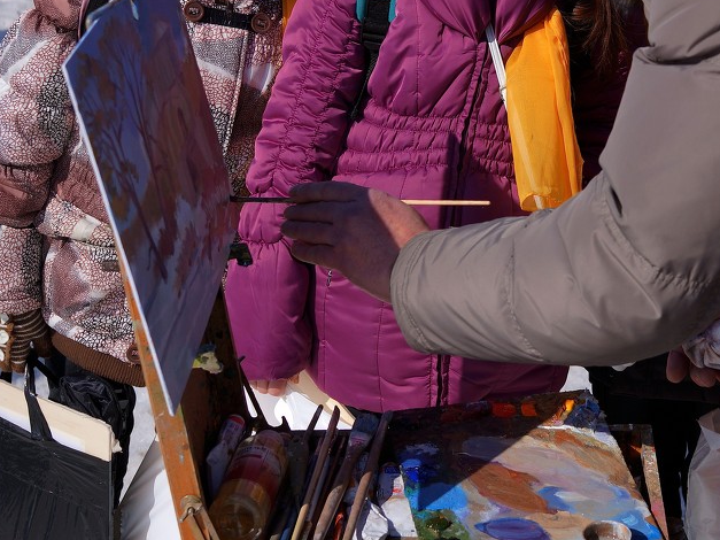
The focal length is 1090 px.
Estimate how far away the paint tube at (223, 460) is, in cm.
169.6
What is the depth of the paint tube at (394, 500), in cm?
172.0
